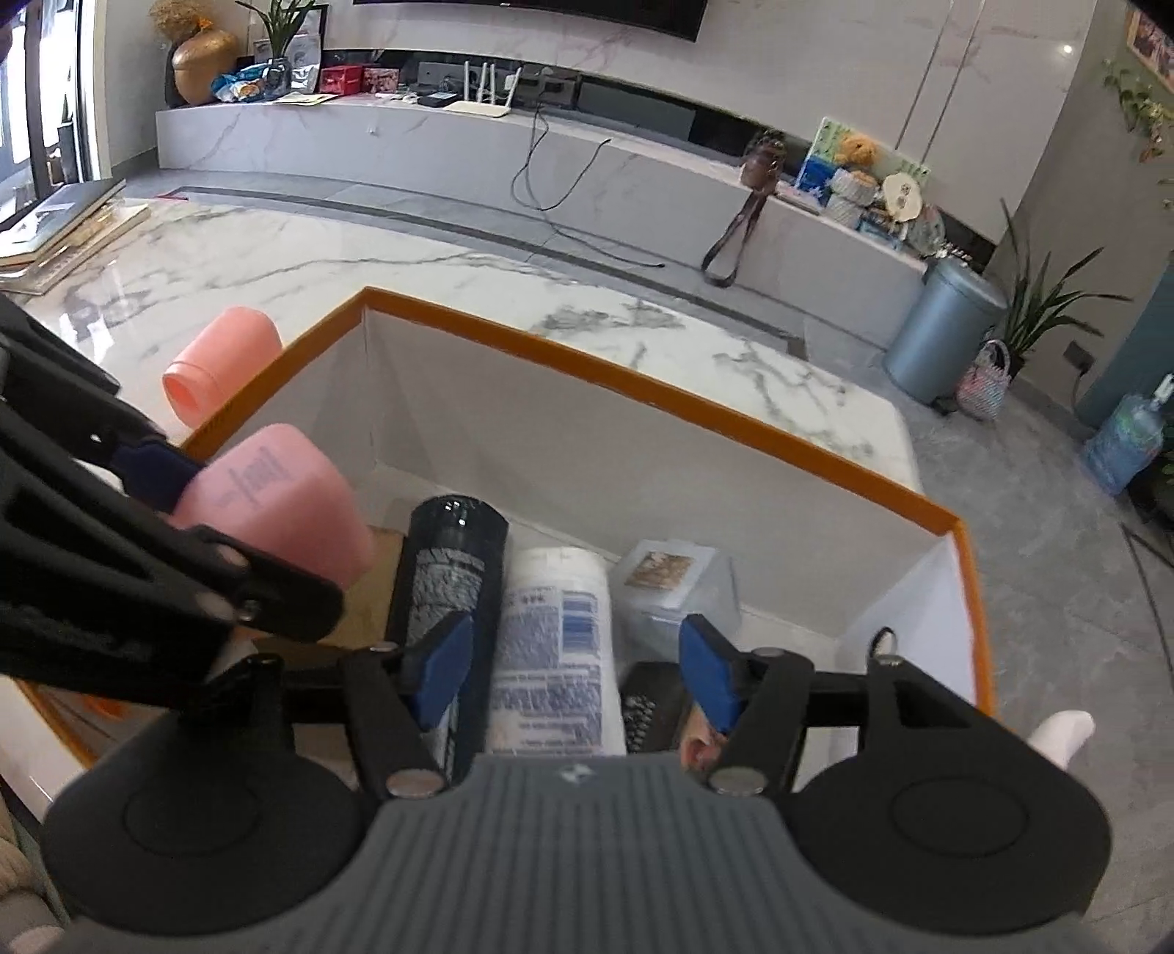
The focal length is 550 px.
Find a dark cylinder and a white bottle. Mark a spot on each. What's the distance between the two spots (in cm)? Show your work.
Dark cylinder: at (448, 588), depth: about 19.8 cm
White bottle: at (556, 646), depth: about 19.6 cm
Gap across the image: about 4.5 cm
Depth gap = 19.8 - 19.6 = 0.2 cm
Distance = sqrt(gap across the image^2 + depth gap^2) = sqrt(4.5^2 + 0.2^2) = 4.5 cm
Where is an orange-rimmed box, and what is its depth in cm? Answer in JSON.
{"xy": [661, 397], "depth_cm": 21.7}
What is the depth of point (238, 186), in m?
1.53
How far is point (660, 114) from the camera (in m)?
1.47
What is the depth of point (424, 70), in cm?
146.7
